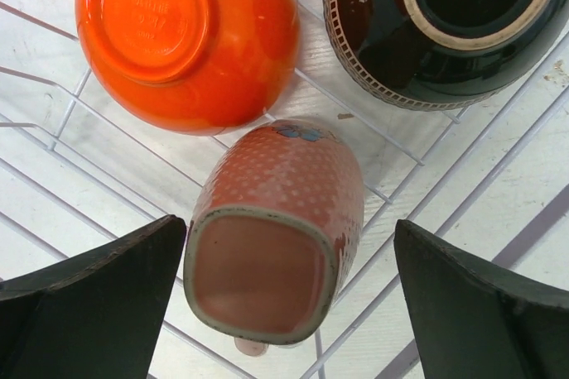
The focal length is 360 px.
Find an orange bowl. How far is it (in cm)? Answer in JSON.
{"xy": [190, 43], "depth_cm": 14.0}
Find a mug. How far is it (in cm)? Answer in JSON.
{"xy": [273, 240], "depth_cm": 11.2}
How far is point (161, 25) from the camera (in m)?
0.139
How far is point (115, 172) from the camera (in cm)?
25.4
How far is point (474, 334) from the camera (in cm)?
8.0
